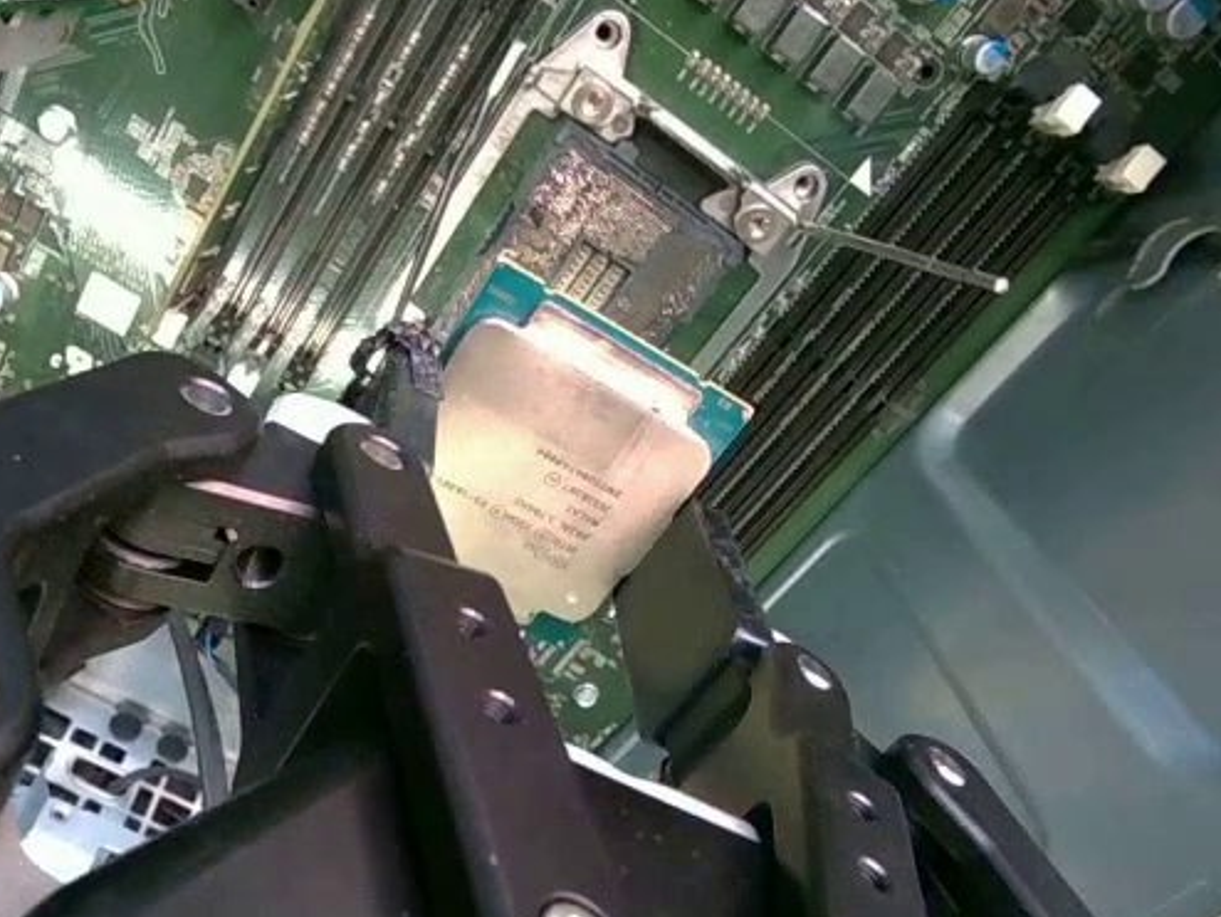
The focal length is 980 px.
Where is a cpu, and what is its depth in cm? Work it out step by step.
Position in the image: (574, 451)
Edges: (442, 391), (664, 530)
Apparent size = sqrt((664 - 442)^2 + (530 - 391)^2) = 262 px
Physical size: about 4.2 cm
Depth = focal length * physical size / apparent size = 980 * 4.2 / 262 = 15.7 cm
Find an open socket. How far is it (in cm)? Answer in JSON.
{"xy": [636, 213], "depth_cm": 22.5}
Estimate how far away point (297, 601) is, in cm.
11.1
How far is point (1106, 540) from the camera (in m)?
0.184
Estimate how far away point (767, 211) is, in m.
0.221
